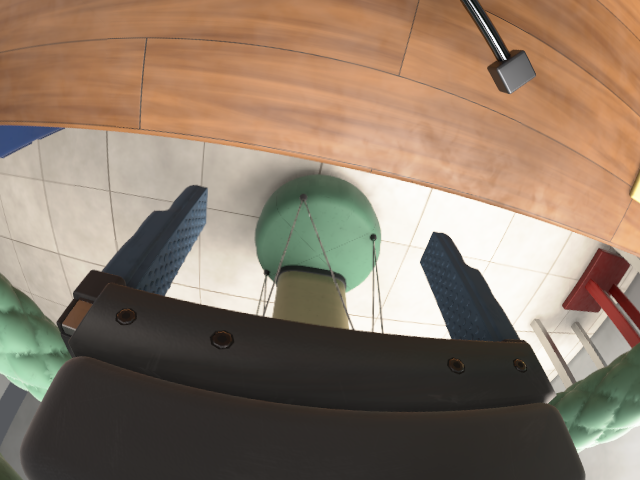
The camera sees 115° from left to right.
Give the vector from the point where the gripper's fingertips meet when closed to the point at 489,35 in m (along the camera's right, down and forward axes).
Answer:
(0.152, -0.177, 0.064)

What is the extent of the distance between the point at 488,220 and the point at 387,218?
0.527 m

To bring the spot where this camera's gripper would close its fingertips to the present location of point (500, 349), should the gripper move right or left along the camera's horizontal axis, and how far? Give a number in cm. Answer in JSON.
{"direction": "right", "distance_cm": 4.6}

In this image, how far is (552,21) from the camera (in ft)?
0.955

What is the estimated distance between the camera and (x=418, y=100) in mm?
371

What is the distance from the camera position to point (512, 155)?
40.5 centimetres

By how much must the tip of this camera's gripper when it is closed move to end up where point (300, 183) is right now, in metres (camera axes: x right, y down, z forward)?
(-0.076, -0.214, 1.078)

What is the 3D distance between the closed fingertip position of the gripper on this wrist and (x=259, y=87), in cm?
28.9

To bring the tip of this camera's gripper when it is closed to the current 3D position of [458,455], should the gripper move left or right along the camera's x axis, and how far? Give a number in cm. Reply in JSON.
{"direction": "right", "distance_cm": 2.4}

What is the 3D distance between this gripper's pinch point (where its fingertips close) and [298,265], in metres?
1.137

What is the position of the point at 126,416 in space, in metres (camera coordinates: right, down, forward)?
(-0.030, 0.027, 0.038)

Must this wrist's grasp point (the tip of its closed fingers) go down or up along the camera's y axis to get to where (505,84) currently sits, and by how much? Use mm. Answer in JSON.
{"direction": "up", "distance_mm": 136}

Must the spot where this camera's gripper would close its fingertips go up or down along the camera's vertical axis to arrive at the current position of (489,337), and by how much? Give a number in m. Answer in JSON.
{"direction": "down", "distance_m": 0.039}

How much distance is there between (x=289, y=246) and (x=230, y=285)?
0.566 m

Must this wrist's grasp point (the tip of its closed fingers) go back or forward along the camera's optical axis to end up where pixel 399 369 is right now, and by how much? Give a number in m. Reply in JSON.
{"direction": "back", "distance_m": 0.092}

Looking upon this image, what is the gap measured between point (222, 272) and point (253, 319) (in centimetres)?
159.9

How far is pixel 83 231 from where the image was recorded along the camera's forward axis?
1443mm

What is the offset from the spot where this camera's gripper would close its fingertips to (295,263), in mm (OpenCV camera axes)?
(-99, 101, 1127)

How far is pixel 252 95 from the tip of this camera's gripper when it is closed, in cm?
29.1

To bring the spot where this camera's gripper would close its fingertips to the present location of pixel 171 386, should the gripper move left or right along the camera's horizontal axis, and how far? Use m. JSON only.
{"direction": "left", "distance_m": 0.025}
